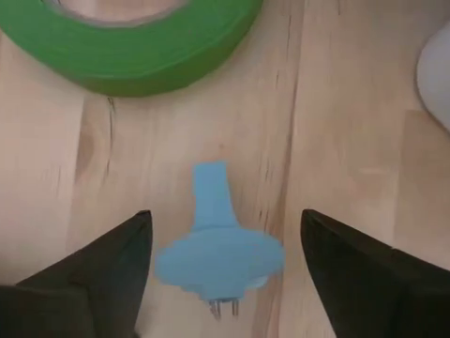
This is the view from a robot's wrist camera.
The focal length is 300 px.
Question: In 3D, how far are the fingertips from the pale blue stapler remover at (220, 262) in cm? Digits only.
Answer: 2.8

